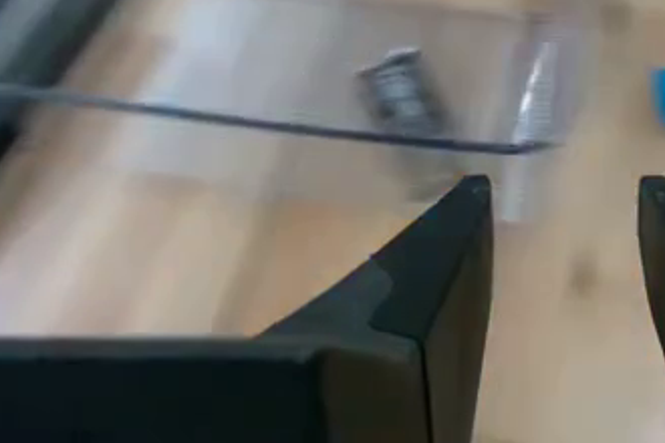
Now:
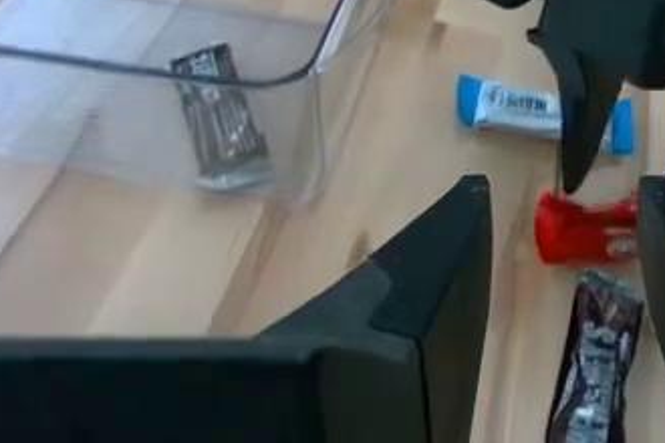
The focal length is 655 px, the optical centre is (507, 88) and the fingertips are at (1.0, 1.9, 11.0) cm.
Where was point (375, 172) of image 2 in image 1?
[579, 184]
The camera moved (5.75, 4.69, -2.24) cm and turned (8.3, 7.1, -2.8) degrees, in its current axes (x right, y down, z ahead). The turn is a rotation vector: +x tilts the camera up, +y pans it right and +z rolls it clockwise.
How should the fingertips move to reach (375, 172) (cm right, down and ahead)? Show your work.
Match in image 1: (579, 184)
Lens distortion: small
Corrected for the turn = (579, 184) rotated by (-8.3, -7.1, 2.8) degrees = (491, 285)
Parallax in x = 491 - 375 = 116 px
Pixels from centre = 491 - 507 = -16 px
Depth = (focal length * move right - pixels from centre * move ahead) / parallax = (655 * 5.75 - (-16) * (-2.24)) / 116 = (3766.25 - 35.84) / 116 = 3730.41 / 116 = 32.2 cm
Right of the camera = (x - centre x) * depth / focal length = (375 - 507) * 32.2 / 655 = -6.5 cm
Down from the camera = (y - centre y) * depth / focal length = (172 - 88) * 32.2 / 655 = 4.1 cm
From the fingertips = (right, down, depth) - fingertips = (-6.5, 4.1, 32.2) - (1.0, 1.9, 11.0) = (-7.5, 2.2, 21.2) cm
Between the fingers? no
